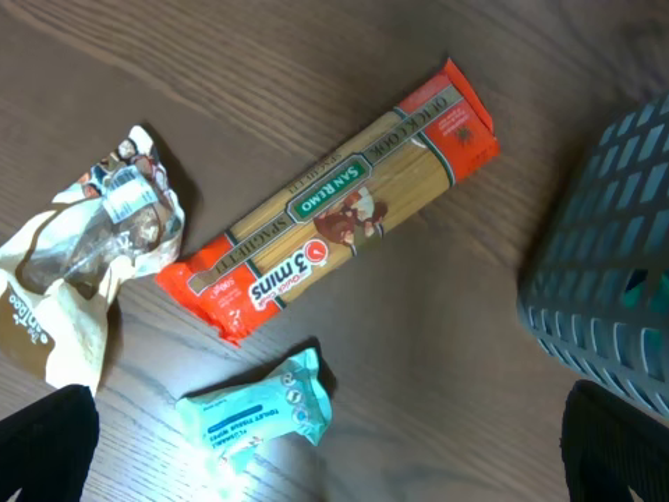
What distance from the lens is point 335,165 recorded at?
0.390 m

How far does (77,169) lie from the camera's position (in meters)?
0.388

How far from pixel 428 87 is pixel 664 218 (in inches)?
8.33

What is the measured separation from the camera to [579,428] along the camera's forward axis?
8.3 centimetres

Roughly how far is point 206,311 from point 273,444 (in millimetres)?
137

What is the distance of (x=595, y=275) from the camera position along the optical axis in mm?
309

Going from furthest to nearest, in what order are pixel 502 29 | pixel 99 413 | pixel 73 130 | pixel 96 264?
pixel 502 29
pixel 73 130
pixel 96 264
pixel 99 413

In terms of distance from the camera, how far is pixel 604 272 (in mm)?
301

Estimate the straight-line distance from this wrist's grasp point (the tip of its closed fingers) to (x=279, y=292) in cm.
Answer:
27.3

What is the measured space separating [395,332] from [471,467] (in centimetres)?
14.1

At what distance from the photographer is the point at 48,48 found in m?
0.389

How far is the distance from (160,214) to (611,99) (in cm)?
42.6

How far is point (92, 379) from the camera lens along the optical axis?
0.350 m

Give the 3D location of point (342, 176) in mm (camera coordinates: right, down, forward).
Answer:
(6, -63, 384)

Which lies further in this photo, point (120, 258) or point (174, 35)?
point (174, 35)

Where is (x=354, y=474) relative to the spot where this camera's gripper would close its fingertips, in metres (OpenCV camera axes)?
(0.027, 0.167, 0.313)

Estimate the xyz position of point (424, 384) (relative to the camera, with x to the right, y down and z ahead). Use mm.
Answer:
(80, 120, 417)

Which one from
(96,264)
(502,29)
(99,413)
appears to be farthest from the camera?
(502,29)

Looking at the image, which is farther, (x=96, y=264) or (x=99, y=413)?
(x=96, y=264)

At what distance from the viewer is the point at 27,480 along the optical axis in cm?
5.9

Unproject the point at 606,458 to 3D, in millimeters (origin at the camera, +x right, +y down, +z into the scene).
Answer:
(44, 33, 76)

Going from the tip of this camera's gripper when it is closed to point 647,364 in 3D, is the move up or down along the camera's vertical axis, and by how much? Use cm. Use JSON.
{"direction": "down", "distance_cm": 2.4}

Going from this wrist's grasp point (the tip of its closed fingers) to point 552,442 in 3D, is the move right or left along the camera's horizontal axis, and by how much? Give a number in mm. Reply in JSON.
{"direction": "right", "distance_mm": 52}

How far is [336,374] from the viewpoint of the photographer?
0.409 metres

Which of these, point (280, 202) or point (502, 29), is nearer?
point (280, 202)

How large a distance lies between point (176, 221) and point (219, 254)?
45 mm

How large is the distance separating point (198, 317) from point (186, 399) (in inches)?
3.06
